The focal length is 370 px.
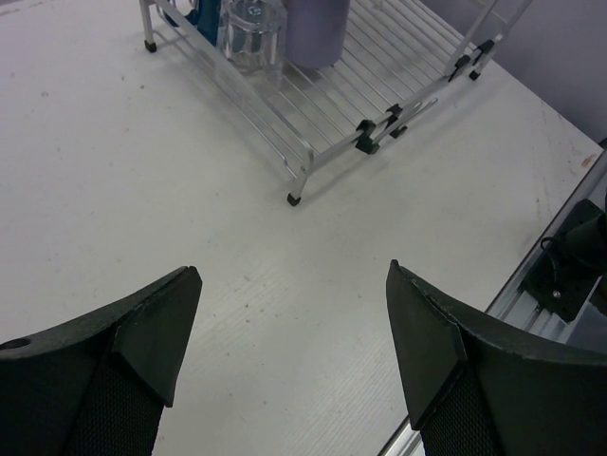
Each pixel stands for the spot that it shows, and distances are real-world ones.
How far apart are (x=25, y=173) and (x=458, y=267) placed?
19.65 inches

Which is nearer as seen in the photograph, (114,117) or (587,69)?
(114,117)

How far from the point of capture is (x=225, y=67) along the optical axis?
385mm

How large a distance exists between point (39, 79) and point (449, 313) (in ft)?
1.752

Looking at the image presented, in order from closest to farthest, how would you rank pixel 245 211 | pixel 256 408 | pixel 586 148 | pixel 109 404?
pixel 109 404 < pixel 256 408 < pixel 245 211 < pixel 586 148

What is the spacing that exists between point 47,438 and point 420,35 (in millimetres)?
724

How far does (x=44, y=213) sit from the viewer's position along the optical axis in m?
0.372

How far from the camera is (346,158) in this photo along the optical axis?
1.601ft

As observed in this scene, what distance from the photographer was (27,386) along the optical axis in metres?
0.062

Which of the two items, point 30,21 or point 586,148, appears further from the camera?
point 586,148

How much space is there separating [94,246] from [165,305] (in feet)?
0.994

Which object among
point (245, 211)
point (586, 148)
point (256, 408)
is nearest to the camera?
point (256, 408)

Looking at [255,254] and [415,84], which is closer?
[255,254]

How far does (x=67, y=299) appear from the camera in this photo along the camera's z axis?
0.343m

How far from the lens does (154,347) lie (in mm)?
110

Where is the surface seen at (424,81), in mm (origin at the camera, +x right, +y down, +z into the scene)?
(184, -239, 587)

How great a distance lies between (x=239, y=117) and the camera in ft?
1.567

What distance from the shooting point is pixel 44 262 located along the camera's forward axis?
1.157 ft

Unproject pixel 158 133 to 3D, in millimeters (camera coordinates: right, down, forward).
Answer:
(-181, -117, 441)

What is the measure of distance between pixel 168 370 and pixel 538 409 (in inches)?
4.08

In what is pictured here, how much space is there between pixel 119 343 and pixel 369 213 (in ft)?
1.285

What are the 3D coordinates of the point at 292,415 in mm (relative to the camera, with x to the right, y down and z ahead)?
(-16, 172, 344)

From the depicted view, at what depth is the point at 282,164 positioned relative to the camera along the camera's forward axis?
1.511 ft
